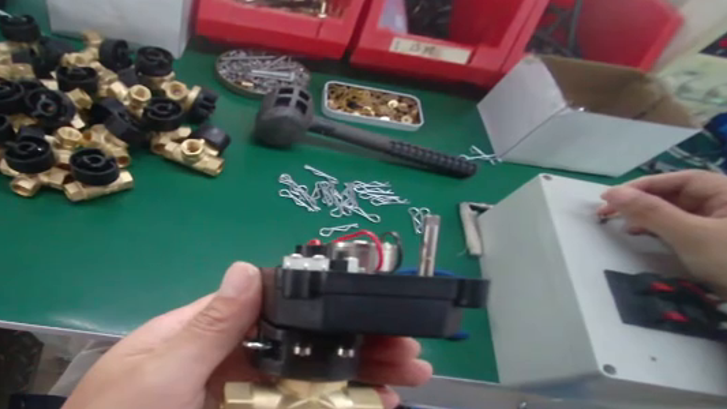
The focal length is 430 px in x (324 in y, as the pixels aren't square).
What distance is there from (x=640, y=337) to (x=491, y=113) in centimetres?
35.6

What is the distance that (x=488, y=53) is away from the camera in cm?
57.0

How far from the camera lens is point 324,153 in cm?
43.9

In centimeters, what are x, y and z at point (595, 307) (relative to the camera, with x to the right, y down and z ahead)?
(13.0, 8.5, 30.1)

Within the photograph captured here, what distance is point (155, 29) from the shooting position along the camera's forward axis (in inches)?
17.31

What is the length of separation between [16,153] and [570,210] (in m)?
0.39

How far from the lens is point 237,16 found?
476 millimetres

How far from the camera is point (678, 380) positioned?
0.907 ft

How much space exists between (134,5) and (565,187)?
1.390ft

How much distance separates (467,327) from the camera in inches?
13.56

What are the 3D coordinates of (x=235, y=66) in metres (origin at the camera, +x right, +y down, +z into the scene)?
(-0.136, -0.187, 0.482)

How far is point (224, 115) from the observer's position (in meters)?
0.45

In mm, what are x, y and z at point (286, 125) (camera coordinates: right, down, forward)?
(-69, -87, 395)

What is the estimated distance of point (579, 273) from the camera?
31.9 cm

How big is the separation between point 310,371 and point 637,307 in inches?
9.93

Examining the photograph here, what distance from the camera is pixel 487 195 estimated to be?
0.48 meters

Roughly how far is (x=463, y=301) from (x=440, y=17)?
0.66 meters
